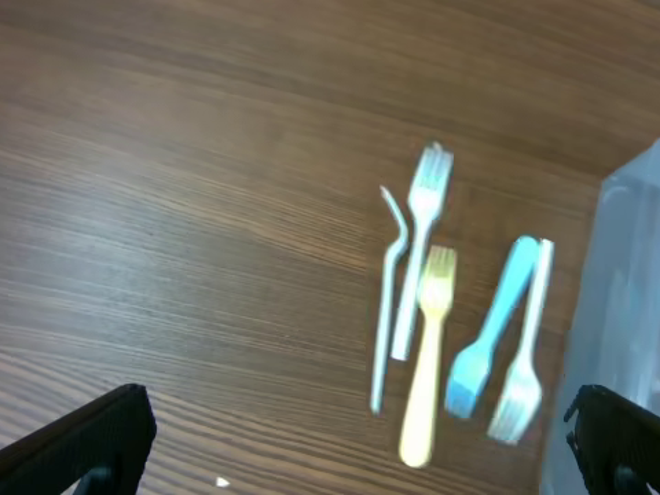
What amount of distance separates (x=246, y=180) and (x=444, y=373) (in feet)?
0.692

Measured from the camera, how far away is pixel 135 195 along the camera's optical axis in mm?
343

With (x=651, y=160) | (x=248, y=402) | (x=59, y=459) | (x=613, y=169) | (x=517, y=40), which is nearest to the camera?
(x=59, y=459)

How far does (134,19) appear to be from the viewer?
0.386 meters

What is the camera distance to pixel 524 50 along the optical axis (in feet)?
1.382

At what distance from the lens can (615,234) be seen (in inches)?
14.42

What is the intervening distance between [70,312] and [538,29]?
0.480m

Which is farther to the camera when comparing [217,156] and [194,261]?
[217,156]

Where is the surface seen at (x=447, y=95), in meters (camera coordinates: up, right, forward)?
(0.138, 0.107, 0.397)

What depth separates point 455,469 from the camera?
308 mm

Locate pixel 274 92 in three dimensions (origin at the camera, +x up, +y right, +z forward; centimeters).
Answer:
(13.0, -4.6, 37.9)

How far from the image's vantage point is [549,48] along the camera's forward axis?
42.5 cm

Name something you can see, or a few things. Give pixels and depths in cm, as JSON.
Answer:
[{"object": "forks", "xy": [431, 345], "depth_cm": 32.8}]

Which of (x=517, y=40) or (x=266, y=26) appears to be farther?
(x=517, y=40)

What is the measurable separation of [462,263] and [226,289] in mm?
184

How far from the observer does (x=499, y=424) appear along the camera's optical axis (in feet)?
1.045

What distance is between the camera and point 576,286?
35.6 centimetres

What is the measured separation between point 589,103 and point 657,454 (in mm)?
435
